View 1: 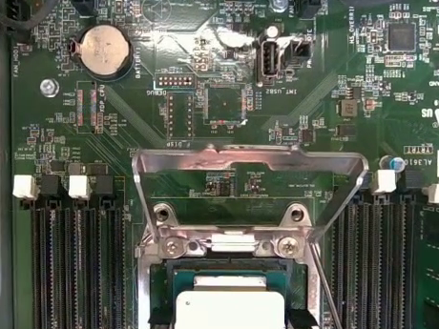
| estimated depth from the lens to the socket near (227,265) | 15.2 centimetres |
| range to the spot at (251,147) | 15.9 centimetres |
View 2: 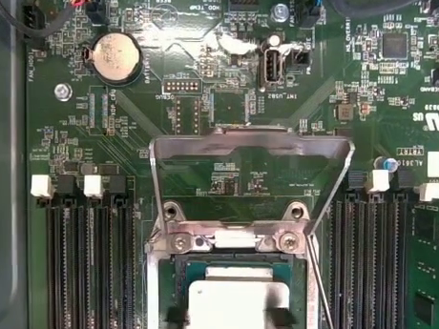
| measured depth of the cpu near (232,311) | 15.2 centimetres |
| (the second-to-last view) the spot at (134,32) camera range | 15.8 centimetres |
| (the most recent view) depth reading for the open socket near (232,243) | 16.3 centimetres |
